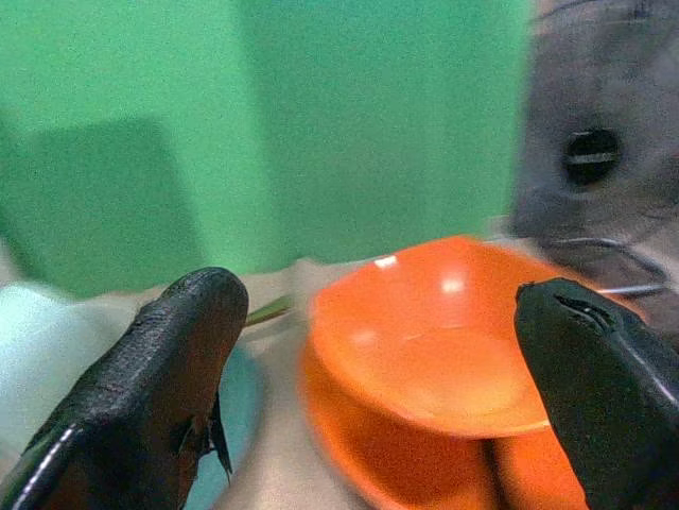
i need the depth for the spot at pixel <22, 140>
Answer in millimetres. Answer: around 388 millimetres
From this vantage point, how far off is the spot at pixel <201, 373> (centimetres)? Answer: around 7.7 centimetres
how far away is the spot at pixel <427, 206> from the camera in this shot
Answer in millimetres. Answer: around 451 millimetres
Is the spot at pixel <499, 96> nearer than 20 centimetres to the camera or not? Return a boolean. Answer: false
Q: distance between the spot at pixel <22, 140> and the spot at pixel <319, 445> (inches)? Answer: around 14.7 inches
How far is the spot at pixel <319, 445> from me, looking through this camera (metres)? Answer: around 0.278 metres
